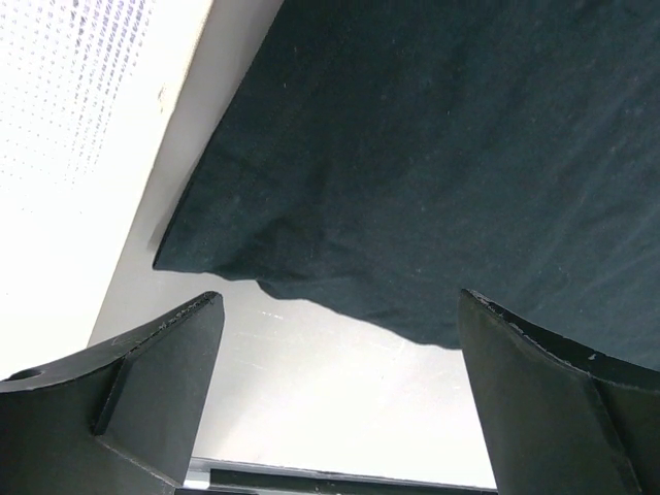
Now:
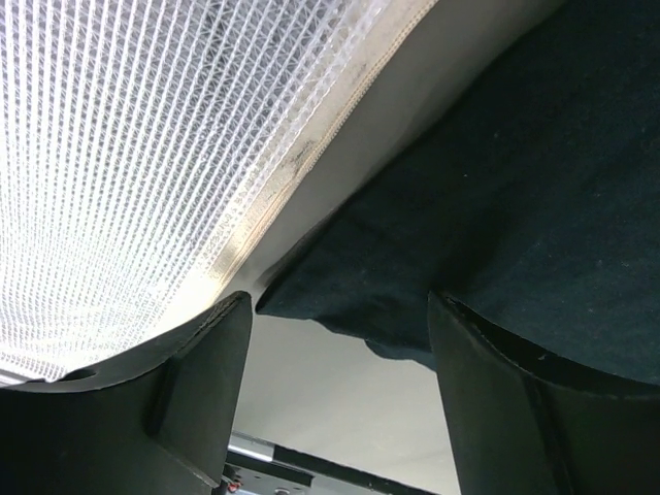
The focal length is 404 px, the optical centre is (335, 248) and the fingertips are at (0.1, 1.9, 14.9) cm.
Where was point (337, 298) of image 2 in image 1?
[222, 235]
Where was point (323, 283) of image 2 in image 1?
[206, 218]
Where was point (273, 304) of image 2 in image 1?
[168, 253]
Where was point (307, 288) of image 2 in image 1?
[194, 227]
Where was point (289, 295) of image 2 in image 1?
[180, 239]
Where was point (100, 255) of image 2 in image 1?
out of view
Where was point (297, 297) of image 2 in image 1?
[187, 239]
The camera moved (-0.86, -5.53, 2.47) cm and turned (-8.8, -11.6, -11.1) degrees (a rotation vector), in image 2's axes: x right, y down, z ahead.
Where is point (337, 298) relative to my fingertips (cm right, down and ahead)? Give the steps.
In image 1: (222, 235)
Lens distortion: small
Without the rotation = (222, 235) rotated by (8.8, 11.6, 11.1) degrees = (315, 160)
Parallax in y = 160 - 298 = -138 px
Pixels from centre = 160 - 248 = -88 px
Depth = (focal length · move down - pixels from centre · move ahead) / parallax = (404 · (-5.53) - (-88) · 2.47) / (-138) = (-2234.12 - (-217.36)) / (-138) = -2016.76 / (-138) = 14.6 cm
Right of the camera = (x - centre x) · depth / focal length = (337 - 335) · 14.6 / 404 = 0.1 cm
Down from the camera = (y - centre y) · depth / focal length = (298 - 248) · 14.6 / 404 = 1.8 cm
Offset = (right, down, depth) - fingertips = (0.1, 1.8, 14.6) - (0.1, 1.9, 14.9) = (0.0, -0.1, -0.3) cm
If I closed now, would that point be between the fingertips? yes
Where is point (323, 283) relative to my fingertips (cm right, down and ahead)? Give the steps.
In image 1: (206, 218)
Lens distortion: small
Without the rotation = (206, 218) rotated by (8.8, 11.6, 11.1) degrees = (303, 141)
Parallax in y = 141 - 283 = -142 px
Pixels from centre = 141 - 248 = -107 px
Depth = (focal length · move down - pixels from centre · move ahead) / parallax = (404 · (-5.53) - (-107) · 2.47) / (-142) = (-2234.12 - (-264.29)) / (-142) = -1969.83 / (-142) = 13.9 cm
Right of the camera = (x - centre x) · depth / focal length = (323 - 335) · 13.9 / 404 = -0.4 cm
Down from the camera = (y - centre y) · depth / focal length = (283 - 248) · 13.9 / 404 = 1.2 cm
Offset = (right, down, depth) - fingertips = (-0.4, 1.2, 13.9) - (0.1, 1.9, 14.9) = (-0.5, -0.7, -1.0) cm
If I closed now, would that point be between the fingertips? maybe
